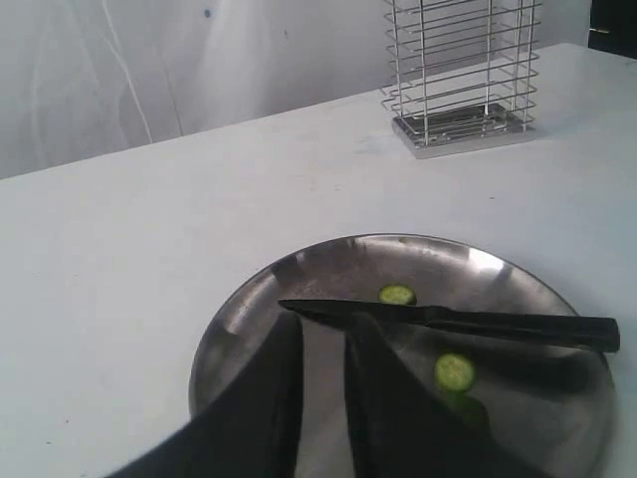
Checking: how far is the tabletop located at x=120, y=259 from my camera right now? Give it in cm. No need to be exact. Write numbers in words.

Forty-six centimetres.

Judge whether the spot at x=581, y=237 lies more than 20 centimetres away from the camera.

Yes.

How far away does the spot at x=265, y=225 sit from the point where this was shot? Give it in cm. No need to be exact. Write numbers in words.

Forty-nine centimetres.

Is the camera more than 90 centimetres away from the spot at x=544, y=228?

No.

